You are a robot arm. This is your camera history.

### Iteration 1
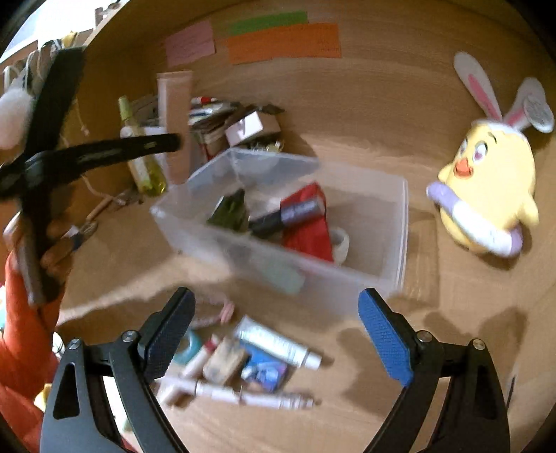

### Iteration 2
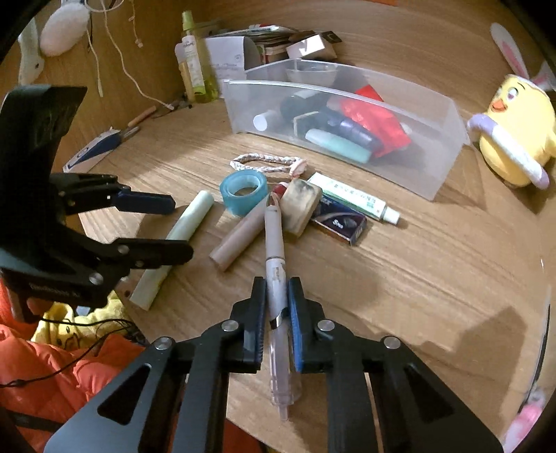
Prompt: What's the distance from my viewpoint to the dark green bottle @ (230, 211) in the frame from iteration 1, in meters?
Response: about 0.264 metres

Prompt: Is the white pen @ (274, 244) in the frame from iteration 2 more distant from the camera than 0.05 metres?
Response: yes

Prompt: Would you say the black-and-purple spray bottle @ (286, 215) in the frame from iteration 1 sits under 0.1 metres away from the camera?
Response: no

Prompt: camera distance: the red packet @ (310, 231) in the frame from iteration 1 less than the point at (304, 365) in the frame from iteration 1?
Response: no

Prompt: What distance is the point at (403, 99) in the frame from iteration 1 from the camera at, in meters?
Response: about 0.253 metres

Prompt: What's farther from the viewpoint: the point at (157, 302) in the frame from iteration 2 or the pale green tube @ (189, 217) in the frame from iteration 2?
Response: the pale green tube @ (189, 217) in the frame from iteration 2

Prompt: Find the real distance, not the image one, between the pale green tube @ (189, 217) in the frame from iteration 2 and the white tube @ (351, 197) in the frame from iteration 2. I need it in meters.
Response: about 0.125 metres

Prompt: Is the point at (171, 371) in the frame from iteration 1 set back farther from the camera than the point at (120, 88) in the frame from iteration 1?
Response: no

